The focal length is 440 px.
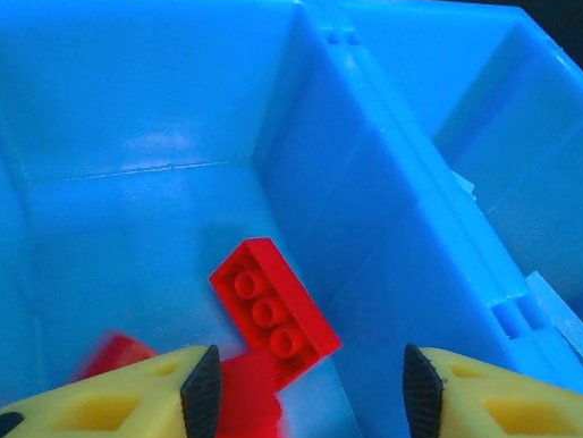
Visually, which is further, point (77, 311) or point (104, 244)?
point (104, 244)

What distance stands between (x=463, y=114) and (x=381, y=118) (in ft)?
0.546

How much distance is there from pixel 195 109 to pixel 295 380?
5.67 inches

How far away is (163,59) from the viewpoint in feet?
0.653

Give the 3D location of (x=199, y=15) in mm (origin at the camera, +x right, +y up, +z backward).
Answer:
(-40, 88, -189)

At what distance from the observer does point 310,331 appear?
0.644 feet

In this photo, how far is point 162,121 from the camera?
0.748 feet

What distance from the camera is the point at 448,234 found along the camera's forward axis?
0.473ft

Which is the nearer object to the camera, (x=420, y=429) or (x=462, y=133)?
(x=420, y=429)

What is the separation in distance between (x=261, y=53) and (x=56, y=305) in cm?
15.1

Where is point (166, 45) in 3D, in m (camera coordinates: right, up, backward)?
(-0.055, 0.076, -0.194)

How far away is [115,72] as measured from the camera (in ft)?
0.642

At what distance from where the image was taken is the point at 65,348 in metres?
0.195

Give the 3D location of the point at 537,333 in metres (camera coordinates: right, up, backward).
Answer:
(0.075, -0.035, -0.132)

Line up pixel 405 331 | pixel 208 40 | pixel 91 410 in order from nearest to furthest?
pixel 91 410, pixel 405 331, pixel 208 40

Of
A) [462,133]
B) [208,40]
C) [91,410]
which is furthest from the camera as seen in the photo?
[462,133]

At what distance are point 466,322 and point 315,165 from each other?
10.3 cm

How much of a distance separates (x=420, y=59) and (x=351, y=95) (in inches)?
4.09

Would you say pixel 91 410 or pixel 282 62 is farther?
pixel 282 62

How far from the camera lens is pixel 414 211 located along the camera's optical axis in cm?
15.3

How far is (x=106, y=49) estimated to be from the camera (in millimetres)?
186

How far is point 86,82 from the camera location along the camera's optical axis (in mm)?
195

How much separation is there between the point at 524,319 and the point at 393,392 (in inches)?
2.74
